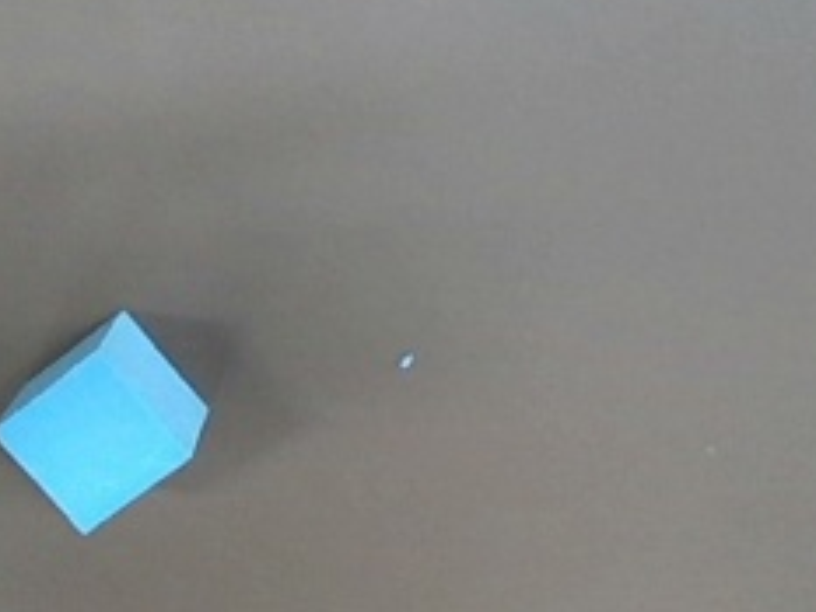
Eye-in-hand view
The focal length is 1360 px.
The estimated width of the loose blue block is 7.5 centimeters.
